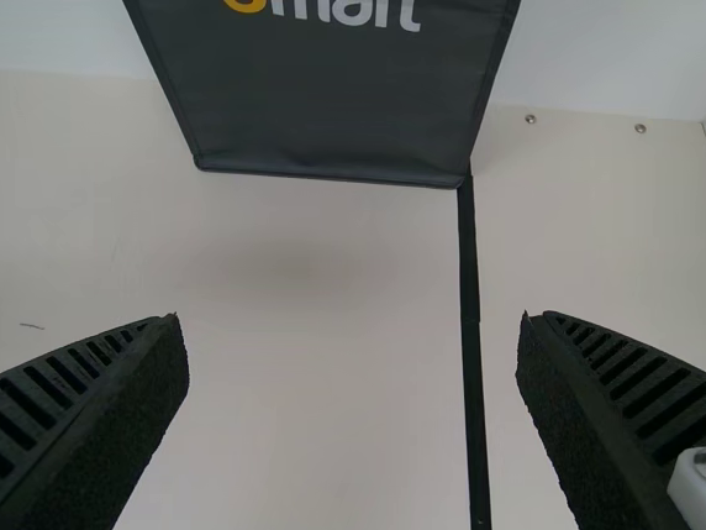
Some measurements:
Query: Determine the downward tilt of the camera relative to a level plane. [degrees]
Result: Approximately 61°
